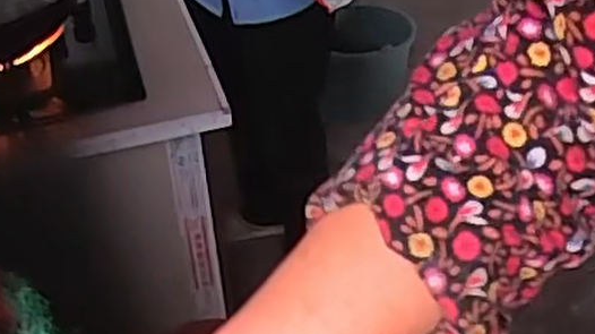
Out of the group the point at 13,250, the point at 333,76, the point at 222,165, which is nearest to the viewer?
the point at 13,250

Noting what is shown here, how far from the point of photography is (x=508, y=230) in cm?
29.2

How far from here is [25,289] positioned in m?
0.563

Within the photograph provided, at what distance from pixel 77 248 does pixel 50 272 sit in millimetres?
59

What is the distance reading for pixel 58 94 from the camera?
133.4 centimetres

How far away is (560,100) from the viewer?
297 mm

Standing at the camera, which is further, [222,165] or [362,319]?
[222,165]

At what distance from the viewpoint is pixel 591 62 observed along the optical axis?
0.921 ft

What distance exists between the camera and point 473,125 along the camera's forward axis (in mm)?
300

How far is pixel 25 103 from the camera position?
129.0cm

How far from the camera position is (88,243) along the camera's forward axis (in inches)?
52.24

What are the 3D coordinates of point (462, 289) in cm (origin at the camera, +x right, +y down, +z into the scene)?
(5.7, 4.2, 28.9)

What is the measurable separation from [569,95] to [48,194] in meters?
1.096

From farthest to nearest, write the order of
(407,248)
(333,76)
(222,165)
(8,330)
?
1. (333,76)
2. (222,165)
3. (8,330)
4. (407,248)

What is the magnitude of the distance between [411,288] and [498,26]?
101mm

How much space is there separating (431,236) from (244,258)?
5.738 feet

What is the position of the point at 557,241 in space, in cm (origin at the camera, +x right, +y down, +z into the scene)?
(9.5, 2.7, 30.9)

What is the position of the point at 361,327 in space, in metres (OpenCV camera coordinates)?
(0.022, 0.057, 0.291)

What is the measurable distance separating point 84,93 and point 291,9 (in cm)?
44.5

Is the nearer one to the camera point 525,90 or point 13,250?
point 525,90

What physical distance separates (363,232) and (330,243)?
14mm

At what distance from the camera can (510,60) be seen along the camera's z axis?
302mm

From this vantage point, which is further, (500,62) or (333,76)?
(333,76)
